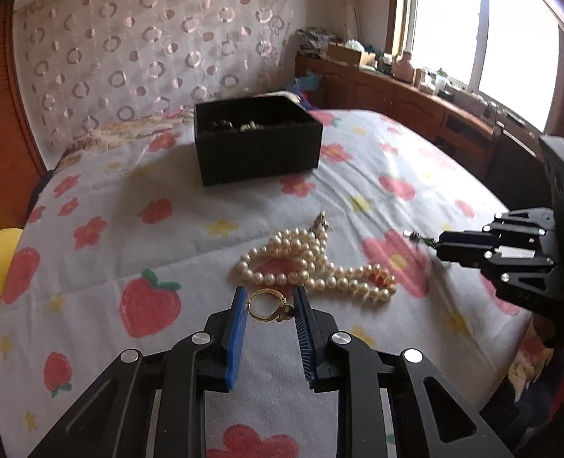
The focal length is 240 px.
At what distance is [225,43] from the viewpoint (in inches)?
58.64

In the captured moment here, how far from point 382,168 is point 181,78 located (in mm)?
1957

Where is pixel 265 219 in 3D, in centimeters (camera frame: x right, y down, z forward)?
(-1.4, -0.8, 20.5)

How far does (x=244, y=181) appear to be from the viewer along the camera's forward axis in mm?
243

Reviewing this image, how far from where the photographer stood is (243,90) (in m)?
1.85

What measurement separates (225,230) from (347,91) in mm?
1786

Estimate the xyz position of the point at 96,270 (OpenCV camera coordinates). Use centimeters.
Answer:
(-15.5, 3.4, 15.4)

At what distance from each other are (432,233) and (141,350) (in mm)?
266

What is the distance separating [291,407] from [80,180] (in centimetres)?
36.7

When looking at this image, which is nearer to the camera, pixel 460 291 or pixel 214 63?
pixel 460 291

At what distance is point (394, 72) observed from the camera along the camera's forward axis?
1333 millimetres

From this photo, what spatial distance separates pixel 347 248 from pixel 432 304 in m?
0.09

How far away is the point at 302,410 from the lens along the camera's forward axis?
0.10 meters

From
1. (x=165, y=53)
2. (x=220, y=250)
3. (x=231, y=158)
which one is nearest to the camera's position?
(x=220, y=250)

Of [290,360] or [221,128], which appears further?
[221,128]

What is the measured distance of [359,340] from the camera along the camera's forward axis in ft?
0.24

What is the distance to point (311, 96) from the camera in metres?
1.71

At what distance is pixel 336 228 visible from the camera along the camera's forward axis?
202mm

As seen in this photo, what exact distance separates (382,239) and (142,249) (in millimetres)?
206

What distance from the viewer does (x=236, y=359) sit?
0.251 feet

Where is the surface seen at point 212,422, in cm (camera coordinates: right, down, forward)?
(-3.6, 10.6, 9.4)

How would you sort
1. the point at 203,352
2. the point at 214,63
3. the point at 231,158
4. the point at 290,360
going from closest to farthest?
the point at 203,352
the point at 290,360
the point at 231,158
the point at 214,63
